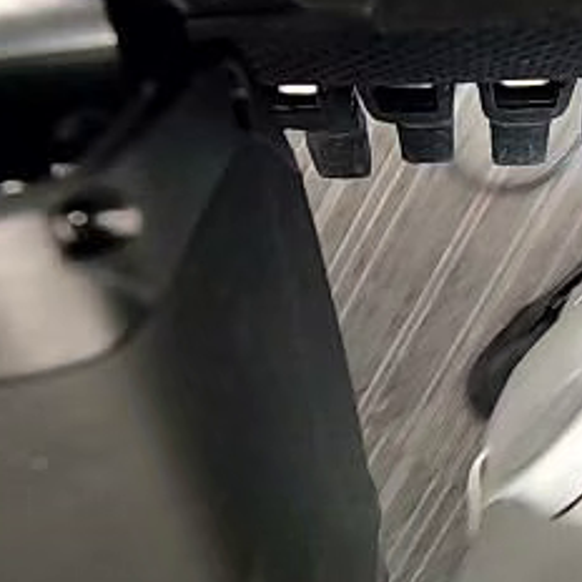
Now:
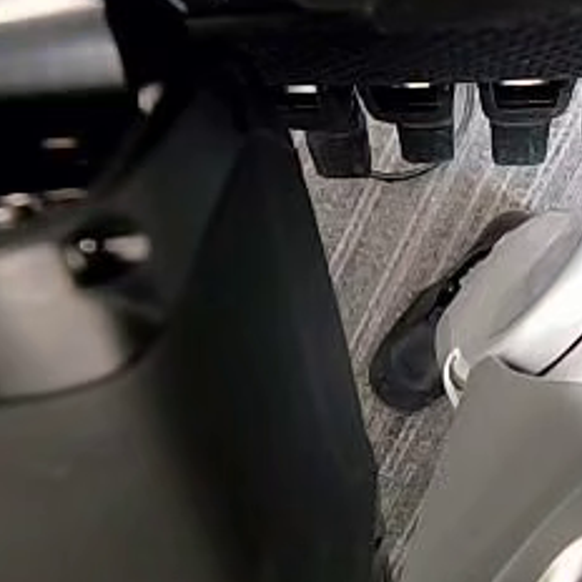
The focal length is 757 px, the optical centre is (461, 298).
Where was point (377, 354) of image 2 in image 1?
[475, 368]
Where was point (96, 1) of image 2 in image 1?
on the gripper
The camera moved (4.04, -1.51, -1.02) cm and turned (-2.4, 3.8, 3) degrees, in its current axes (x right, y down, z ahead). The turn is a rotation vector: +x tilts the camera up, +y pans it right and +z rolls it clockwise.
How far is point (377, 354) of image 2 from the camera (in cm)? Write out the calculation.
Match in image 1: (475, 368)
Lens distortion: small
Without the rotation = (475, 368) rotated by (2.4, -3.8, -3) degrees = (428, 337)
Shift in x = 428 − 377 = 51 px
Pixels from centre = 428 − 461 = -33 px
Depth = (focal length × move right − pixels from centre × move ahead) / shift = (757 × 4.04 − (-33) × (-1.02)) / 51 = (3058.28 − 33.66) / 51 = 3024.62 / 51 = 59.3 cm
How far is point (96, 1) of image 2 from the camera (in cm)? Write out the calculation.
Match in image 1: it moves with the camera, so can't triangulate
Estimated depth ≈ 5.0 cm
